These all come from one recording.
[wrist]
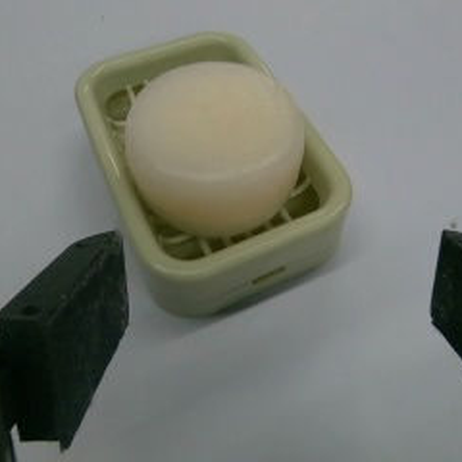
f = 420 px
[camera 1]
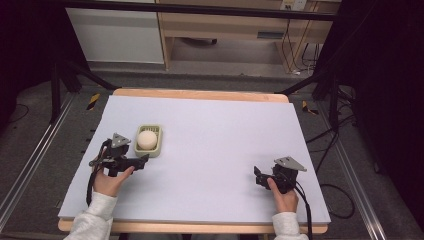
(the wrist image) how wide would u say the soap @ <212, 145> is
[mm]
63
